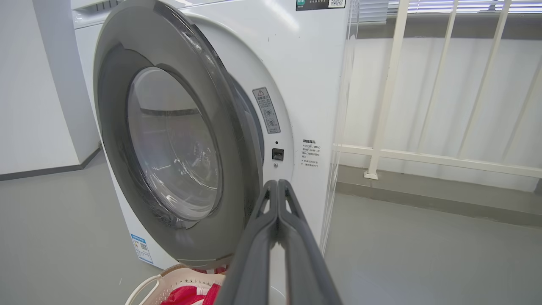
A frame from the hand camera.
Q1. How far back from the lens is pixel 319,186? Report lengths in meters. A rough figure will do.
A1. 0.36 meters.

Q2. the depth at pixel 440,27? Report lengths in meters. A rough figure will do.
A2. 0.87 meters.

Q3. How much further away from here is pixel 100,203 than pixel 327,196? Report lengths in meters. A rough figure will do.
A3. 0.70 meters.

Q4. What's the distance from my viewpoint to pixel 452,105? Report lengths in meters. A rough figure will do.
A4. 0.95 meters.

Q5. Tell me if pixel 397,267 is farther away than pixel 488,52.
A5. No.

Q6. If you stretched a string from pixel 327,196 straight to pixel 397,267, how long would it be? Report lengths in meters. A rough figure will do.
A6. 0.53 meters.

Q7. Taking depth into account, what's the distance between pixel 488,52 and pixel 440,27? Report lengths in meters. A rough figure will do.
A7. 0.23 meters.

